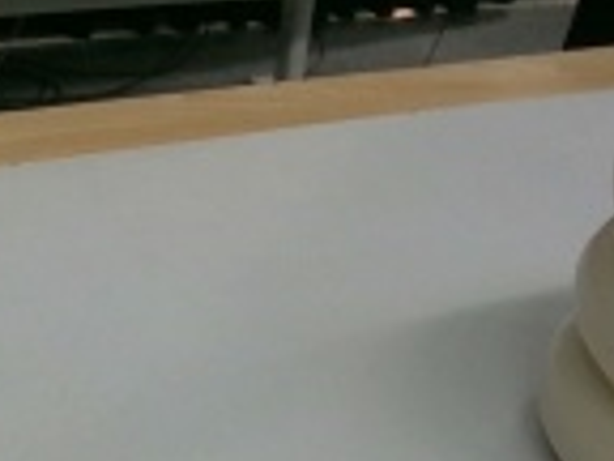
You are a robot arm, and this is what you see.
Operator: Does point column 283, row 202 lie farther from the camera than point column 91, row 249? Answer yes or no.
Robot: Yes.
Operator: Please determine whether point column 134, row 66 is closer to the camera than point column 356, row 194. Answer yes or no.
Robot: No.
Operator: Looking at this photo, is point column 44, row 185 or point column 66, row 87 farther from where the picture was taken? Tell me briefly.
Robot: Point column 66, row 87.
Operator: Say how far point column 70, row 78 is from point column 356, row 194. Tell me briefly.
Robot: Just about 176.5 centimetres.
